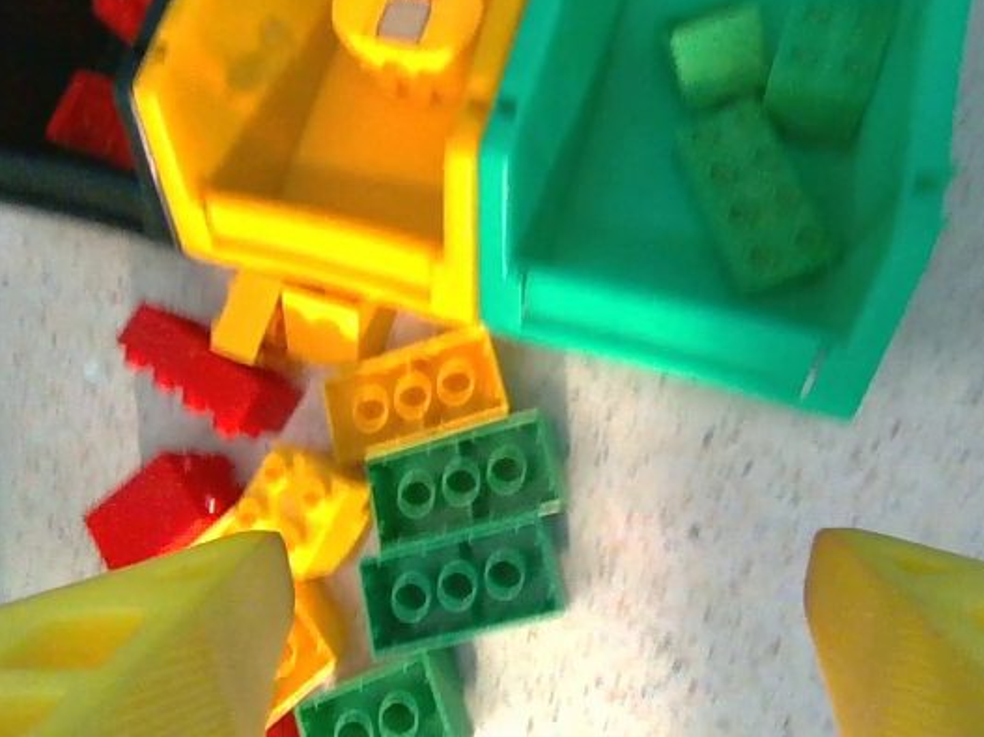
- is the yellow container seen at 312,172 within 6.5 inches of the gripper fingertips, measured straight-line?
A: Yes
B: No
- B: No
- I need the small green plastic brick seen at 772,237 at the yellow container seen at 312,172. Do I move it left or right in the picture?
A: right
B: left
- B: left
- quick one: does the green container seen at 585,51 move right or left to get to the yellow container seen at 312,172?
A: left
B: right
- A: left
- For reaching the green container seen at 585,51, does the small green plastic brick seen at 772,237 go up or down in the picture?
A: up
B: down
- A: up
